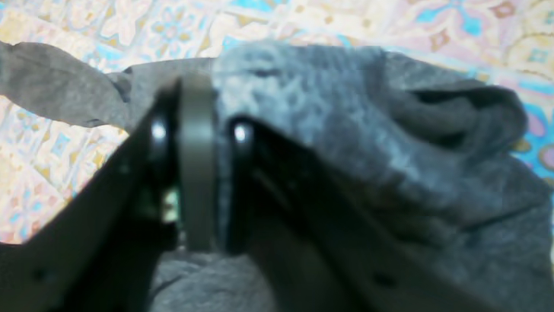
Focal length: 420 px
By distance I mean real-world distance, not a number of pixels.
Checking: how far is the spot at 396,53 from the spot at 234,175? 28.0 centimetres
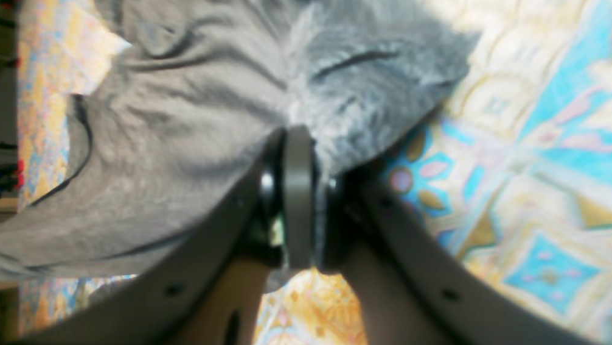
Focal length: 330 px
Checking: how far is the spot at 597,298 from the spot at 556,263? 2.0 centimetres
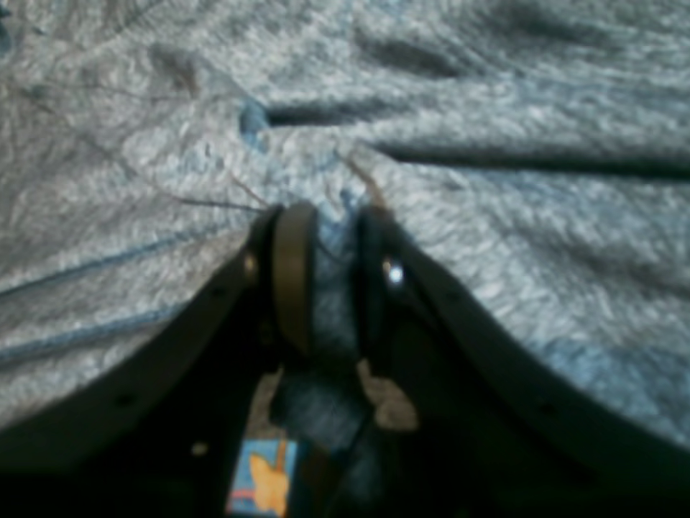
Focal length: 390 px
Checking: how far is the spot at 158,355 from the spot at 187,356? 0.5 centimetres
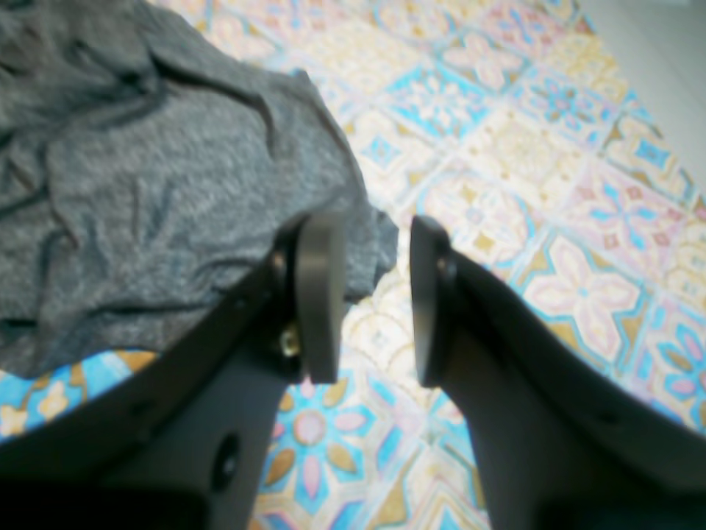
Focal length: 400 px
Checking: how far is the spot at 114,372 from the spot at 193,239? 8.7 centimetres
